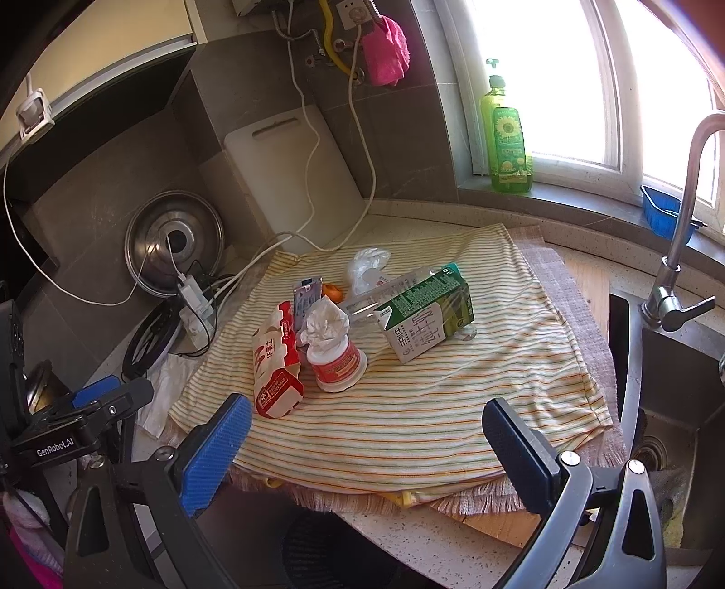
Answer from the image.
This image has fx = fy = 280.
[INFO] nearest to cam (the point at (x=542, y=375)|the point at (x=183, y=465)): the point at (x=183, y=465)
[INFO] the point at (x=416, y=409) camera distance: 0.277 m
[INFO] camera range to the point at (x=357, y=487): 0.239 m
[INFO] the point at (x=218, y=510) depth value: 0.340 m
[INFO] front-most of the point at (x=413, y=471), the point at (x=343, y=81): the point at (x=413, y=471)
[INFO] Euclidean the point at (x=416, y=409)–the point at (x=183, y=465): 0.247 m
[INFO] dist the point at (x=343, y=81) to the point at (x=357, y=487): 0.769 m
